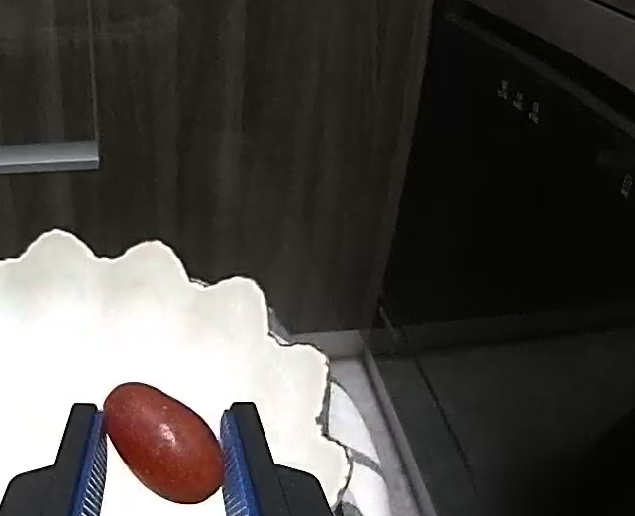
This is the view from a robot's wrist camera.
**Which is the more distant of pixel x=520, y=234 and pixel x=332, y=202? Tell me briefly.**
Farther: pixel x=332, y=202

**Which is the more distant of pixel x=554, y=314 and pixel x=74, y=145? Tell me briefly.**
Farther: pixel x=74, y=145

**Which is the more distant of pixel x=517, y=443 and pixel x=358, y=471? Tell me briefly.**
Farther: pixel x=517, y=443

